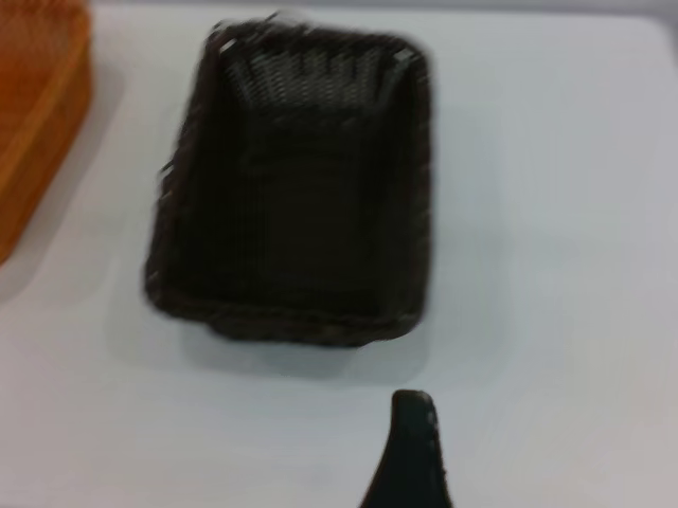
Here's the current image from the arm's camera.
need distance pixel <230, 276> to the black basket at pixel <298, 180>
Approx. 12 centimetres.

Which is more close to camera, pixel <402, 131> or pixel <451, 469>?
Pixel <451, 469>.

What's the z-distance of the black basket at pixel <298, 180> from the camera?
Approx. 60 centimetres.

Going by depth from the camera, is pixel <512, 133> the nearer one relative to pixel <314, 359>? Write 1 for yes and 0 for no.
0

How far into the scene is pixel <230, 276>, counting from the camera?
Approx. 55 centimetres.

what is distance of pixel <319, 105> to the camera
Approx. 62 centimetres.

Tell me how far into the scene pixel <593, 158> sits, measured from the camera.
Approx. 60 centimetres.

